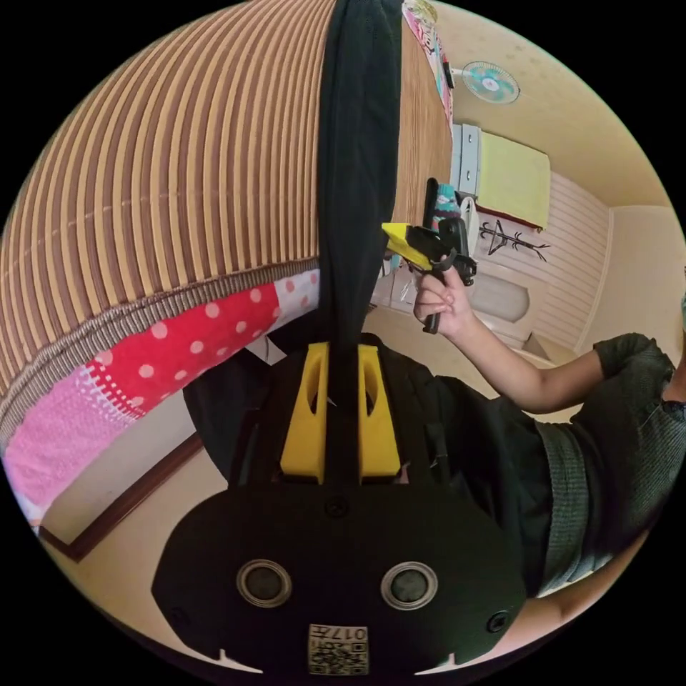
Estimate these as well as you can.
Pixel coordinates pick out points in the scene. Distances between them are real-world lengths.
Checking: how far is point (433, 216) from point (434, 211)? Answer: about 0.1ft
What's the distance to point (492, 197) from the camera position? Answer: about 6.5ft
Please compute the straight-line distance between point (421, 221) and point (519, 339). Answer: about 14.0ft
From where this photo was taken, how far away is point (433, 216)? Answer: about 2.5ft
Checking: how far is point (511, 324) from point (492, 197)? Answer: about 8.1ft
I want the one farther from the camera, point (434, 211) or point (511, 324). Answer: point (511, 324)
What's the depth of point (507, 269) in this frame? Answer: about 9.2ft
